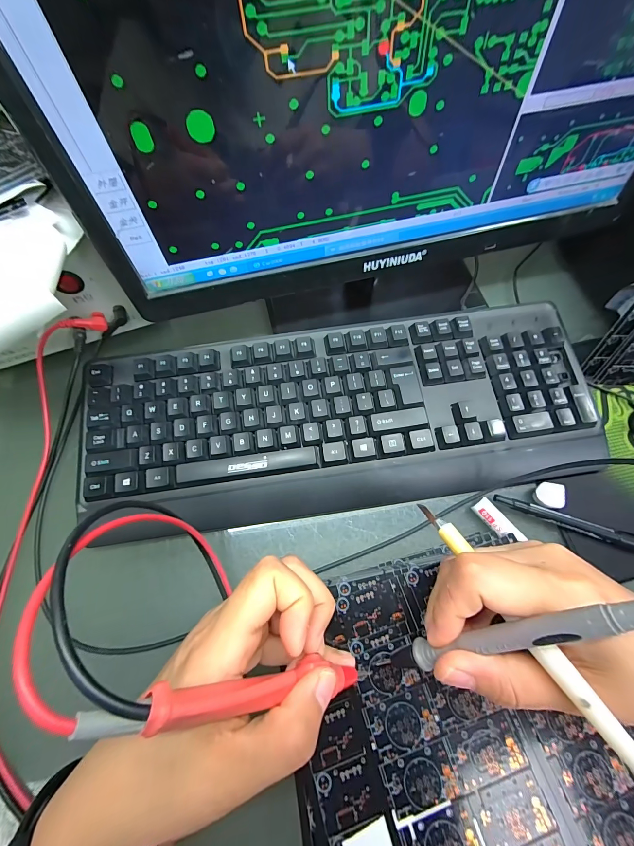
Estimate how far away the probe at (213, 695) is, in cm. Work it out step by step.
Endpoints: (72, 733), (356, 669)
Physical span ≈ 11.9 cm
Apparent span = √((356 - 72)² + (733 - 669)²) = 291 px
Focal length ≈ 320 px
Distance from the camera = focal length · physical span / apparent span = 320 · 11.9 / 291 = 13.1 cm
